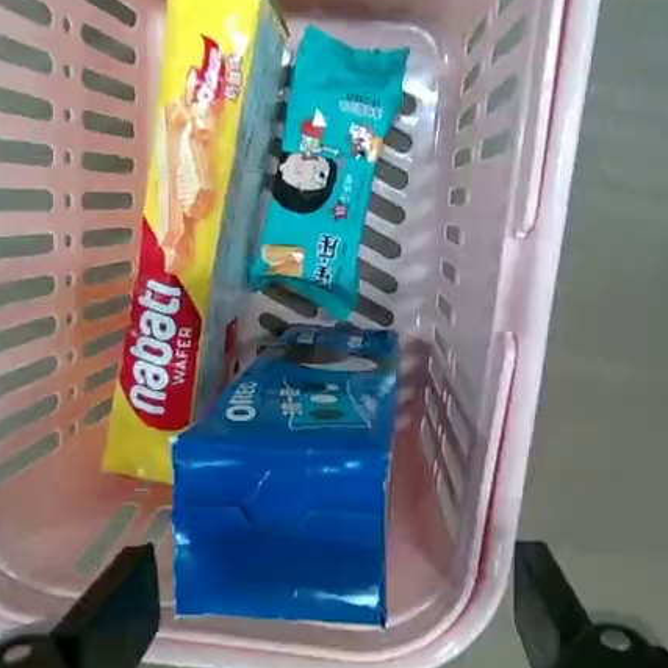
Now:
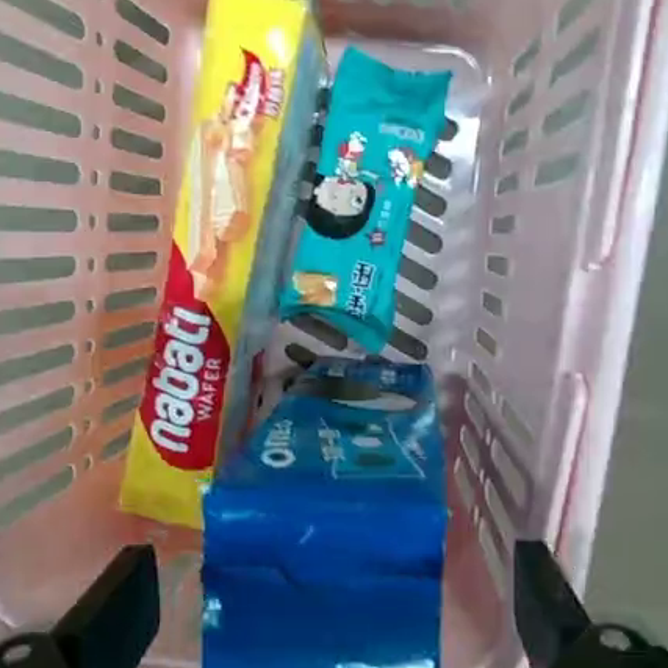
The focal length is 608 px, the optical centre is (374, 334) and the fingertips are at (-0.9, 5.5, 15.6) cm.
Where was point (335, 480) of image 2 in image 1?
[291, 431]
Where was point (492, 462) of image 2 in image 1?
[447, 418]
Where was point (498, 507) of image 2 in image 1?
[451, 459]
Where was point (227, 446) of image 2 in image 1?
[202, 408]
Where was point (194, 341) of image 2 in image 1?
[167, 312]
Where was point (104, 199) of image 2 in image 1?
[77, 178]
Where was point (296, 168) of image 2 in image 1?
[260, 145]
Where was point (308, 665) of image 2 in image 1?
[270, 594]
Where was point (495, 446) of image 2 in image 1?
[449, 403]
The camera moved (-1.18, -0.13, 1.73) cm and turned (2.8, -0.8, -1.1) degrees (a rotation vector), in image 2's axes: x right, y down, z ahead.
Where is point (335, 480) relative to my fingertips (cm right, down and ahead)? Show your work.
Match in image 1: (291, 431)
Lens distortion: small
Corrected for the turn = (291, 431) rotated by (-2.8, 0.8, 1.1) degrees = (297, 460)
Shift in x = 297 - 335 = -38 px
Pixels from centre = 297 - 374 = -77 px
Depth = (focal length * move right - pixels from centre * move ahead) / shift = (608 * (-1.18) - (-77) * 1.73) / (-38) = (-717.44 - (-133.21)) / (-38) = -584.23 / (-38) = 15.4 cm
Right of the camera = (x - centre x) * depth / focal length = (335 - 374) * 15.4 / 608 = -1.0 cm
Down from the camera = (y - centre y) * depth / focal length = (480 - 334) * 15.4 / 608 = 3.7 cm
From the fingertips = (right, down, depth) - fingertips = (-1.0, 3.7, 15.4) - (-0.9, 5.5, 15.6) = (-0.1, -1.8, -0.2) cm
Between the fingers? maybe
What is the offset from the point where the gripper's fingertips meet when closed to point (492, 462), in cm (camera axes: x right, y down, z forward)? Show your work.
Match in image 1: (447, 418)
Lens distortion: small
Corrected for the turn = (447, 418) rotated by (-2.8, 0.8, 1.1) degrees = (454, 450)
Shift in x = 454 - 492 = -38 px
Pixels from centre = 454 - 374 = 80 px
Depth = (focal length * move right - pixels from centre * move ahead) / shift = (608 * (-1.18) - 80 * 1.73) / (-38) = (-717.44 - 138.4) / (-38) = -855.84 / (-38) = 22.5 cm
Right of the camera = (x - centre x) * depth / focal length = (492 - 374) * 22.5 / 608 = 4.4 cm
Down from the camera = (y - centre y) * depth / focal length = (462 - 334) * 22.5 / 608 = 4.7 cm
From the fingertips = (right, down, depth) - fingertips = (4.4, 4.7, 22.5) - (-0.9, 5.5, 15.6) = (5.3, -0.8, 6.9) cm
Between the fingers? no
